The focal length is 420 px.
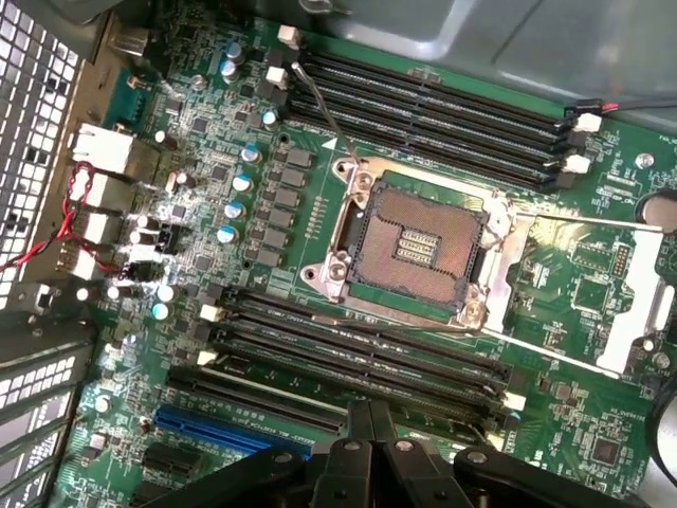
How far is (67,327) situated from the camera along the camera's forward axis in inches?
7.88

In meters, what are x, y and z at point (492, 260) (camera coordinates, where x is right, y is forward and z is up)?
(0.076, 0.204, -0.001)

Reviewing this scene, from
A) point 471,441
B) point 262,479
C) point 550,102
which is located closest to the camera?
point 262,479

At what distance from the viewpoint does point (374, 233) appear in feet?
0.684

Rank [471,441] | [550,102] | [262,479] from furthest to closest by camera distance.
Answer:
[550,102], [471,441], [262,479]

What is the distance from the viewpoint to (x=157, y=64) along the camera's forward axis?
0.201 meters

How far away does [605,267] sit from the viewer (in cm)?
21.0

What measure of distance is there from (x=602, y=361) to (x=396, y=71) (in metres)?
0.161

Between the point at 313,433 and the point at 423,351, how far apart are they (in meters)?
0.069

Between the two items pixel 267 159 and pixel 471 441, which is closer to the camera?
pixel 471 441

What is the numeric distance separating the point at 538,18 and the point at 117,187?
0.193 metres

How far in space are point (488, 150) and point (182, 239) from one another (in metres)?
0.160

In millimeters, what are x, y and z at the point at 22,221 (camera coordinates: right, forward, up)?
(-129, 168, 15)

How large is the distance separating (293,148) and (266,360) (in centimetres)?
10.5

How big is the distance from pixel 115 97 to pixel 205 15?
0.063 metres

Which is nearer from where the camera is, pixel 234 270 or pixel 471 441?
pixel 471 441

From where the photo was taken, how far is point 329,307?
8.29 inches

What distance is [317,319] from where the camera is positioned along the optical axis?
0.208 m

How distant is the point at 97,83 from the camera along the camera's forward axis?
187 mm

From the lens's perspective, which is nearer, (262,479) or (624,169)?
(262,479)

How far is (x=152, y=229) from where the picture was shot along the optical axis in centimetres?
20.7

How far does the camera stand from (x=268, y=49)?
0.212 meters

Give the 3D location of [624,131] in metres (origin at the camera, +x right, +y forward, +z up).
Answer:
(0.146, 0.210, 0.065)
